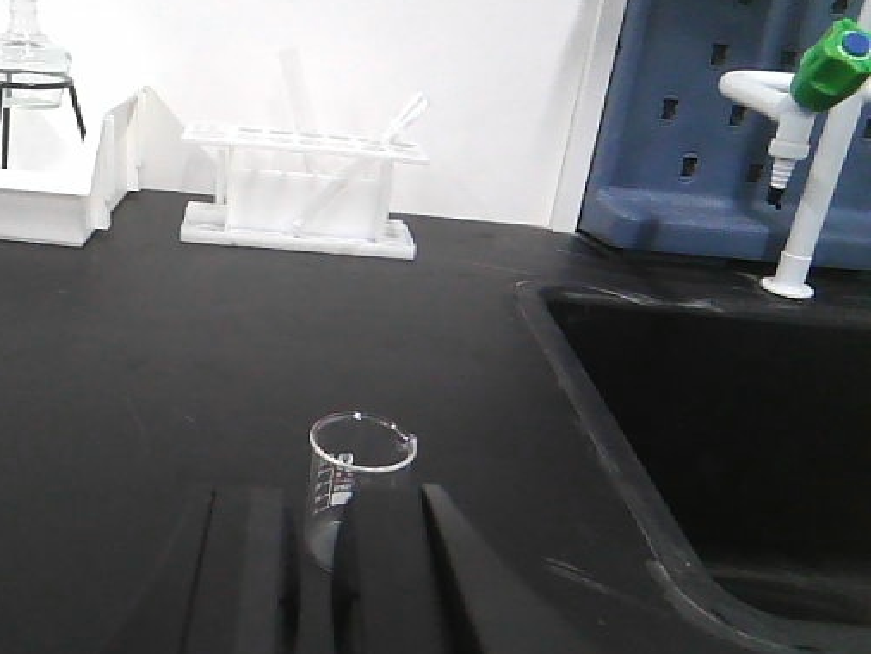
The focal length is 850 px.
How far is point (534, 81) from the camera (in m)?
0.874
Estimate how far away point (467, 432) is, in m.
0.511
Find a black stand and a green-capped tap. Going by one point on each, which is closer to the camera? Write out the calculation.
Black stand: at (4, 80), depth ≈ 72.3 cm
Green-capped tap: at (833, 67), depth ≈ 53.7 cm
Compare the depths: 53.7 < 72.3
Answer: green-capped tap
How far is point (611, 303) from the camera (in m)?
0.748
